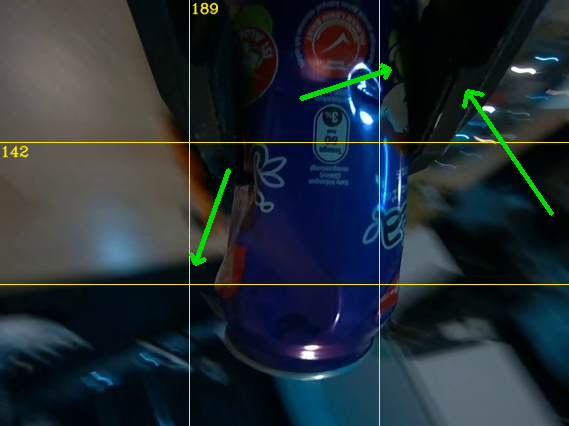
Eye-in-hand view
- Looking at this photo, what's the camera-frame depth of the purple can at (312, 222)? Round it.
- 0.08 m
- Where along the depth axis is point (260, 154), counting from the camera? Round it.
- 0.08 m
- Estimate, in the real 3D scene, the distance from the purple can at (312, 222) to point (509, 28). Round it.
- 0.05 m
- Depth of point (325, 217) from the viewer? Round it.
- 0.08 m
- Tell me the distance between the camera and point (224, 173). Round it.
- 0.09 m
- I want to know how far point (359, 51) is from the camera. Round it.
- 0.07 m
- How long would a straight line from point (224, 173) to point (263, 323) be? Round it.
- 0.04 m
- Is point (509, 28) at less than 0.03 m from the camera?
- No
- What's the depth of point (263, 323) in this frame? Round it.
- 0.08 m
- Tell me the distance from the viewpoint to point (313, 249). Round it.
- 0.08 m
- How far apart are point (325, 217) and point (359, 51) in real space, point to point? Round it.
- 0.04 m
